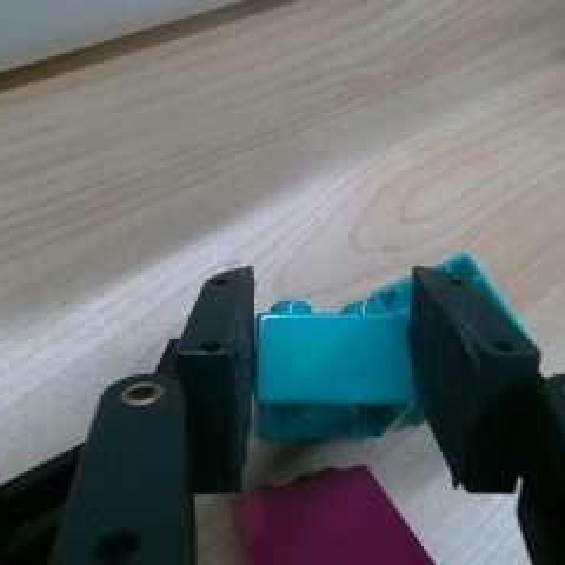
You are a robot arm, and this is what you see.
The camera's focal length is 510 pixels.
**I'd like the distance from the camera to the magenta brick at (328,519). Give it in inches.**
3.9 inches.

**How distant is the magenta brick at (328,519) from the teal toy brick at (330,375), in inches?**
1.2 inches.

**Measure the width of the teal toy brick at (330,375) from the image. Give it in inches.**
1.1 inches.

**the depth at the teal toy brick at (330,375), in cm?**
9.5 centimetres.

